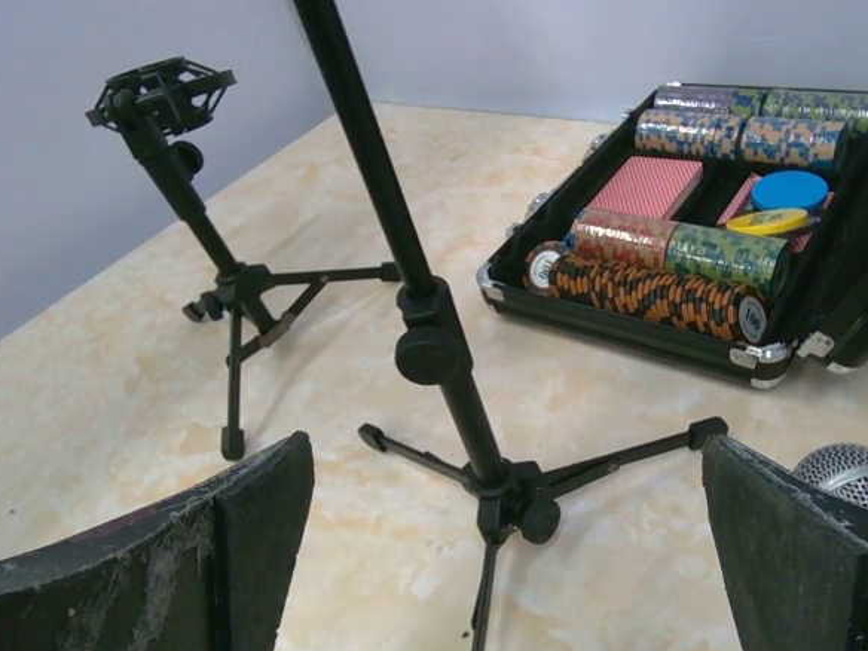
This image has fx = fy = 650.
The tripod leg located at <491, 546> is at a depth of three hundred two millimetres.
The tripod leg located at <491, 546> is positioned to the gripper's left.
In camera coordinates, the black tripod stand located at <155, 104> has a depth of three hundred seventy-four millimetres.
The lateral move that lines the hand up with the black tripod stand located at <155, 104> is two hundred twelve millimetres to the left.
